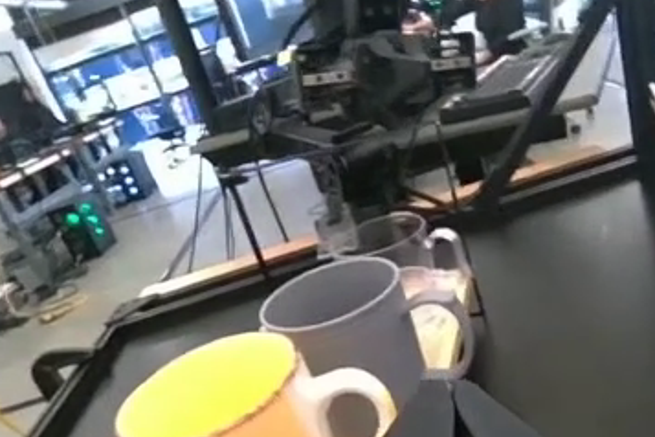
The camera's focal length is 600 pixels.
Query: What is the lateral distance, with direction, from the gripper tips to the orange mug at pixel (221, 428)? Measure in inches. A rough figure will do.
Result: Left by 3 inches
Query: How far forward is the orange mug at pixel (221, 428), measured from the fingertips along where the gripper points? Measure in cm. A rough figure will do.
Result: 10 centimetres
